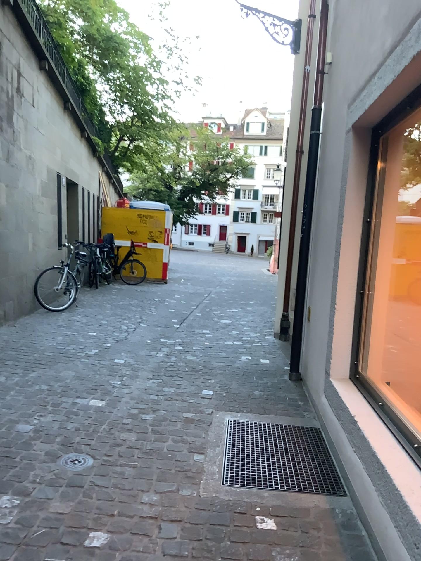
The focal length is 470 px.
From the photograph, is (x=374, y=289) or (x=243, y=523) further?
(x=374, y=289)

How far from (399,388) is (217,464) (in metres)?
1.22

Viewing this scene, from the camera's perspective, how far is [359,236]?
3.15 meters

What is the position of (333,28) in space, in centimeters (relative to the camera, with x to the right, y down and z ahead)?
(106, -212, 402)

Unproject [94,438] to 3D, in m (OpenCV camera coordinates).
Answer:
(-0.70, 1.00, 2.85)

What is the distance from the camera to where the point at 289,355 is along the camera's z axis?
15.8 ft

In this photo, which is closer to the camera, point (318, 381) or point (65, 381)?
point (318, 381)

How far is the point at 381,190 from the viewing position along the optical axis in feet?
10.1

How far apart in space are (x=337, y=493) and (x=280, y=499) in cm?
31

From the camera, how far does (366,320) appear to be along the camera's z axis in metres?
3.16

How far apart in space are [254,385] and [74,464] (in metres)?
1.99

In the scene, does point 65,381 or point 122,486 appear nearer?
point 122,486

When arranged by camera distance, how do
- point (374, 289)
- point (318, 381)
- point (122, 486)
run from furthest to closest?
point (318, 381) > point (374, 289) > point (122, 486)

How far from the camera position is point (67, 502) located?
2.18m

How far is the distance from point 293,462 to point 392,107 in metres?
2.10

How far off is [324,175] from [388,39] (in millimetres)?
1776

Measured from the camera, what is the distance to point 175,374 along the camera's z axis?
14.3ft

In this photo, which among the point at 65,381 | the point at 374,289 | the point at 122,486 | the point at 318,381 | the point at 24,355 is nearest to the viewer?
the point at 122,486

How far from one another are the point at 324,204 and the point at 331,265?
0.63 meters

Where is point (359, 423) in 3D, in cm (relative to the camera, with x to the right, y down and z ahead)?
(76, 75, 237)

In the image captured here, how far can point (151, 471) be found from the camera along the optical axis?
8.24 feet

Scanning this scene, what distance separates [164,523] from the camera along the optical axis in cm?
208

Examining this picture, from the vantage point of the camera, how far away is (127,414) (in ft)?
10.8
